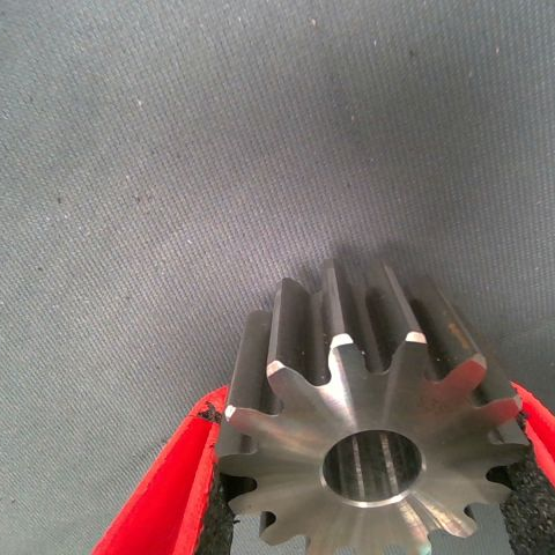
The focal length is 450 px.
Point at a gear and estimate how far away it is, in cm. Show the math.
Location: (367, 424)
Edge pixels: (231, 384), (524, 450)
Span in the image = √((524 - 231)² + (450 - 384)²) = 300 px
Actual span ≈ 4.8 cm
Depth = focal length × actual span / span in the image = 450 × 4.8 / 300 = 7.2 cm
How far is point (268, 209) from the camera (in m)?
0.094
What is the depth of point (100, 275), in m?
0.101
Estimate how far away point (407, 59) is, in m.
0.082
